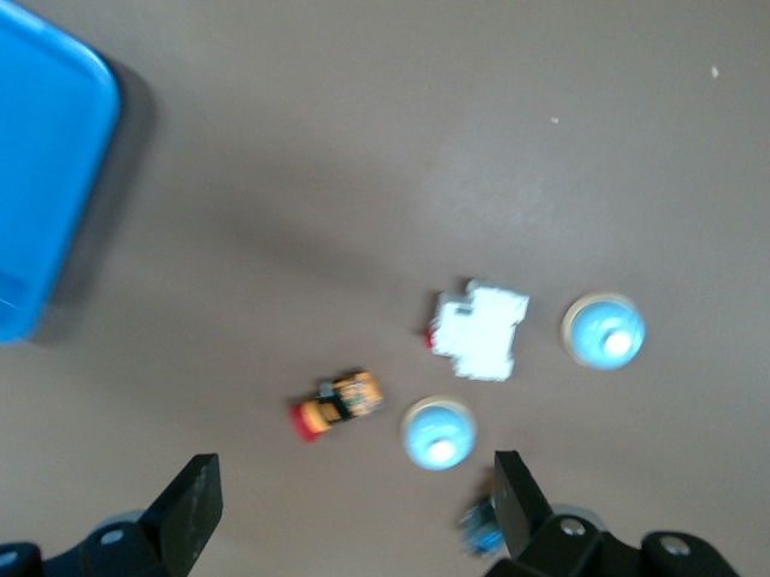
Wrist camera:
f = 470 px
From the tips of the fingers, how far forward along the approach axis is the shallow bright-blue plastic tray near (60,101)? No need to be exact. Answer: About 24 cm
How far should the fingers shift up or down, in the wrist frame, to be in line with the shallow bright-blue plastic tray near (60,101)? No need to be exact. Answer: 19 cm up
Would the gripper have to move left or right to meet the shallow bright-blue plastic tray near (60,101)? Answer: Left
